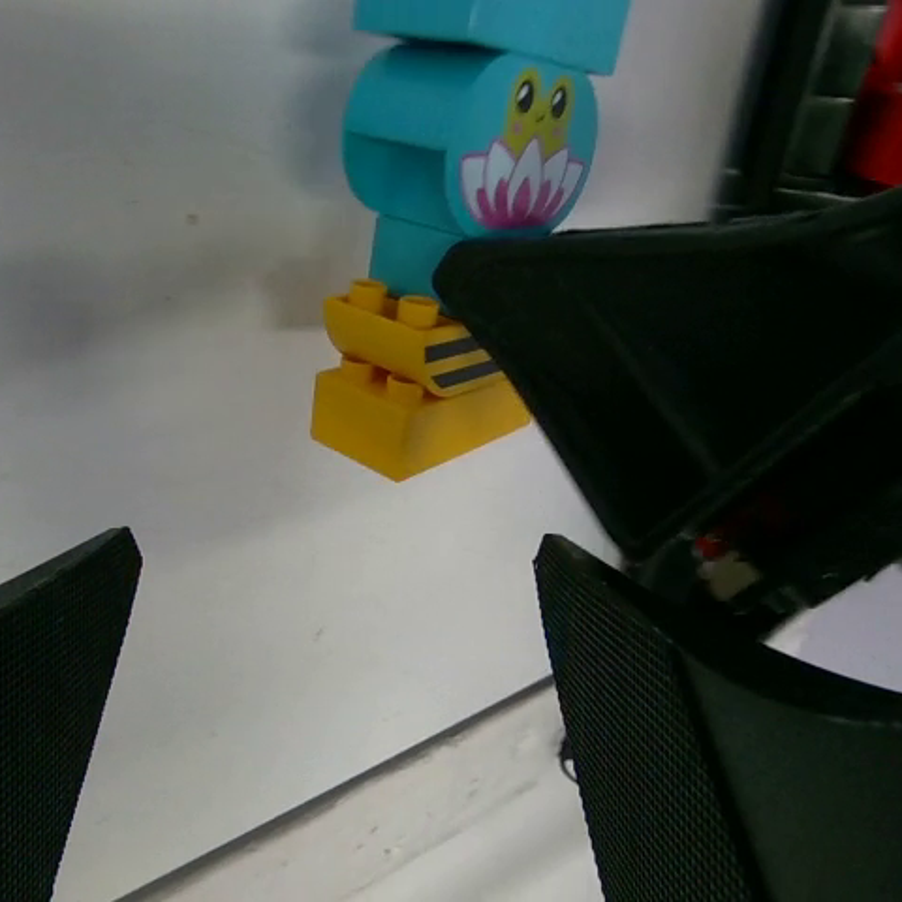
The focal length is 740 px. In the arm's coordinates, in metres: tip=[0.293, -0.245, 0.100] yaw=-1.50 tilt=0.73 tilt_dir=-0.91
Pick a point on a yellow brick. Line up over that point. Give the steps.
Yellow brick: pixel (403, 404)
Where the gripper would land: (158, 395)
Offset right in the picture ≈ 0.033 m
Offset up in the picture ≈ 0.015 m
Picture right, in the arm's axes = (cos(yaw), sin(yaw)) = (cos(-1.50), sin(-1.50)) = (0.071, -0.997)
Picture up, in the arm's axes = (-sin(yaw), cos(yaw)) = (0.997, 0.071)
Move = offset right × picture right + offset up × picture up = 0.033 × (0.071, -0.997) + 0.015 × (0.997, 0.071) = (0.017, -0.032) m
New position = tip + move = (0.293, -0.245) + (0.017, -0.032) = (0.310, -0.277) m
Length of the move = √(0.017² + (-0.032)²) = 0.036 m
Lined up to begin with (within 0.02 m)? 0.036 ≥ 0.02, so no
